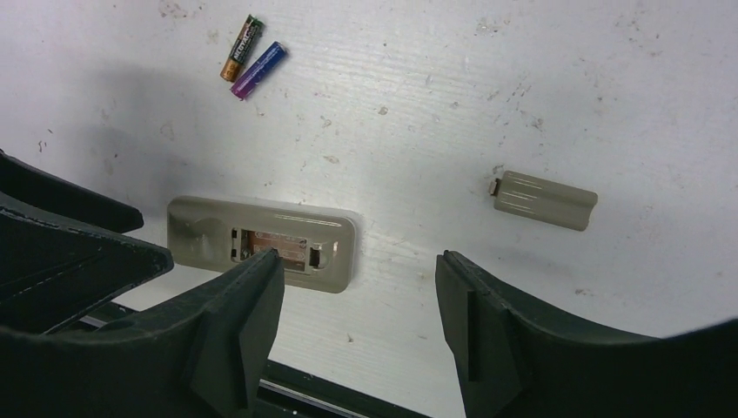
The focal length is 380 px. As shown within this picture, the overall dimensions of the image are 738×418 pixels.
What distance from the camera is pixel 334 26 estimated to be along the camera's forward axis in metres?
0.23

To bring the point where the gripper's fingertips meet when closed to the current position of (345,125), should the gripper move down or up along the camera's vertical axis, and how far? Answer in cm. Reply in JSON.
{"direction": "up", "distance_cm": 7.1}

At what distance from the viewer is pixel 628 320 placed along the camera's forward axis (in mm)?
226

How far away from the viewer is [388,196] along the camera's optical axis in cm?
24.2

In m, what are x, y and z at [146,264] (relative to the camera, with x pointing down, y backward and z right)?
(0.030, -0.201, -0.118)

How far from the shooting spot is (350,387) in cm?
27.2

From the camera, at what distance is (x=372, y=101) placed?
23.4 cm

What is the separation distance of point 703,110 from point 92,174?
399mm

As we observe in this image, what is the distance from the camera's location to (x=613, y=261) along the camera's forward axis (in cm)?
22.2

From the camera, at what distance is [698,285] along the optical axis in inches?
8.46

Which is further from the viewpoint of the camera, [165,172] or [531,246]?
[165,172]

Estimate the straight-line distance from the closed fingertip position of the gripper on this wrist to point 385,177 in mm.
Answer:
100

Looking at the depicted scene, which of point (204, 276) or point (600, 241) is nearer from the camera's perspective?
point (600, 241)

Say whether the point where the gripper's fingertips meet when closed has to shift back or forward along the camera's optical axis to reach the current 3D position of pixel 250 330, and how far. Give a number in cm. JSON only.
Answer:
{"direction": "back", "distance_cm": 4.3}

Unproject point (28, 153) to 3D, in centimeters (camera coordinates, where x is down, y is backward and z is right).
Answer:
(-4.3, -29.3, -26.6)

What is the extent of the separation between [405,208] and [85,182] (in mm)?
245

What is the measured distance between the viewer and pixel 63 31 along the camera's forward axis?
0.27 meters

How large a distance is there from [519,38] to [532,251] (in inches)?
4.89

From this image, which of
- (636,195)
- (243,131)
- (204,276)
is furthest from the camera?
(204,276)

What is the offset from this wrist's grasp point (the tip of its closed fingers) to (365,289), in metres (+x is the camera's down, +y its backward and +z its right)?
(0.037, -0.107, 0.002)

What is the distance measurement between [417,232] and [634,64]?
15.2 cm

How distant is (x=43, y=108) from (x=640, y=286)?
1.409 ft

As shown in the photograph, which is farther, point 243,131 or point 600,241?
point 243,131

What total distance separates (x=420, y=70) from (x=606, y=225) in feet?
0.47

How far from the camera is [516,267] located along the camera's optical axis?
0.23 meters

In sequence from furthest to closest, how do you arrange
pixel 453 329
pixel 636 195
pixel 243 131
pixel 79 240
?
pixel 243 131, pixel 636 195, pixel 79 240, pixel 453 329

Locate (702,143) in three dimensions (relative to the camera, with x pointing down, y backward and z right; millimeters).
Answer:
(-35, -203, 183)
